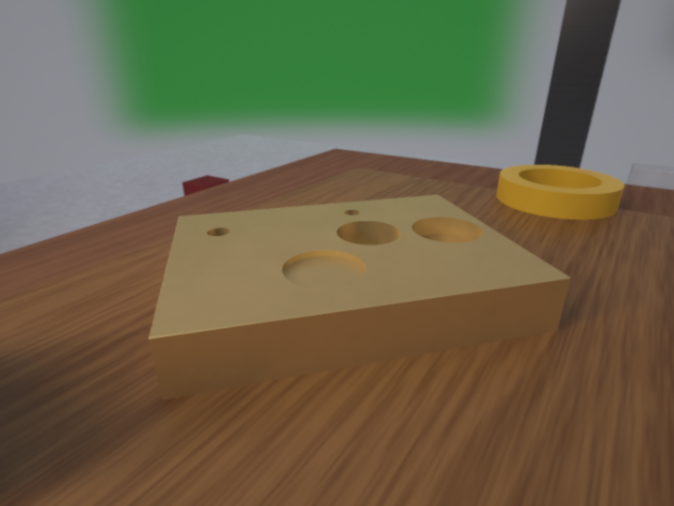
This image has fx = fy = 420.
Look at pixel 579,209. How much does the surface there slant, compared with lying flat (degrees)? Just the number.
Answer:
90
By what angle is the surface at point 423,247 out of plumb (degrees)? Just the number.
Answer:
90
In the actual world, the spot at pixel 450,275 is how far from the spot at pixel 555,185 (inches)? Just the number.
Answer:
12.4
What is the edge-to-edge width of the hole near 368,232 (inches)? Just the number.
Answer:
1.6
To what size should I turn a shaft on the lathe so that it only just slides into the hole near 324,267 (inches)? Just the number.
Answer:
1.8
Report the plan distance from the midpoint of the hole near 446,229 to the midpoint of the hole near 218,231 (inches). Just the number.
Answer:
5.8
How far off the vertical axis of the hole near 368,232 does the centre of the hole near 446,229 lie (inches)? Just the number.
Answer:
2.0
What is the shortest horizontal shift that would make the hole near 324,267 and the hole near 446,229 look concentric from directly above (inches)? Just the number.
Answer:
3.8
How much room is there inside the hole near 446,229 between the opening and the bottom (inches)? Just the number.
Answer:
0.5
